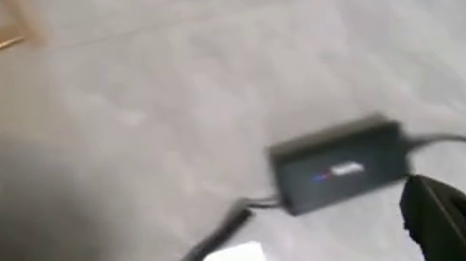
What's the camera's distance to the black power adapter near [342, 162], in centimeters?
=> Somewhere near 88.7 cm.
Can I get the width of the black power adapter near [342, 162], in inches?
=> 4.7 in
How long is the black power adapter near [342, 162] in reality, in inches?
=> Around 8.9 in, longest side.
